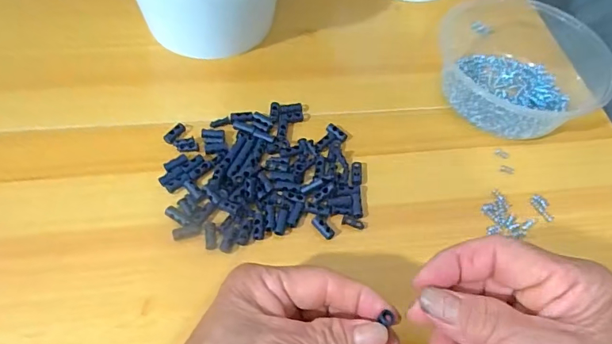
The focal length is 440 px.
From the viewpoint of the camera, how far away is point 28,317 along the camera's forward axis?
0.26m

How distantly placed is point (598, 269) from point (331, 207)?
168 mm

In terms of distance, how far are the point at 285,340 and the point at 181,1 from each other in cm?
28.9

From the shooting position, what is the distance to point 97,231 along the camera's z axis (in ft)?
0.97

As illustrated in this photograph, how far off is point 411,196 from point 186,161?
6.83 inches

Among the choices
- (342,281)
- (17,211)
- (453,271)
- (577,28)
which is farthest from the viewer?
(577,28)

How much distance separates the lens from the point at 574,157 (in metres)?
0.37

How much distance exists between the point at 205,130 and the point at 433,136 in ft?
0.61

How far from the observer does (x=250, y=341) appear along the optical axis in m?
0.21

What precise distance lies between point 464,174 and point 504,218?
1.77 inches

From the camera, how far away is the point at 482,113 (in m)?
0.37

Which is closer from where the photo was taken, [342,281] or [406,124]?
[342,281]

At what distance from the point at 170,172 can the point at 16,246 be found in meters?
0.11

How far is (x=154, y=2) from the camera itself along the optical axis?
36.7 centimetres

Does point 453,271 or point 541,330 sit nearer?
point 541,330

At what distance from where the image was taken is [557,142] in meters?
0.37

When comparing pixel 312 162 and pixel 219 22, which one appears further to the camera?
pixel 219 22

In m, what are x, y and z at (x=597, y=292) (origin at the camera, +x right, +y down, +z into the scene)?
(0.124, 0.051, 0.188)

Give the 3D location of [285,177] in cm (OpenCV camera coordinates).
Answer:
(-1.5, 0.4, 33.2)

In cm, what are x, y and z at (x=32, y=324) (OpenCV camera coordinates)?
(-16.2, 9.0, 26.2)

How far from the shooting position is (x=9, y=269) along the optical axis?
27.4cm

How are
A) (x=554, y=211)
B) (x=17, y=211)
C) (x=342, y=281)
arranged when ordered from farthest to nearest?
(x=554, y=211), (x=17, y=211), (x=342, y=281)

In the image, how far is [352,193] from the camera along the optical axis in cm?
32.9
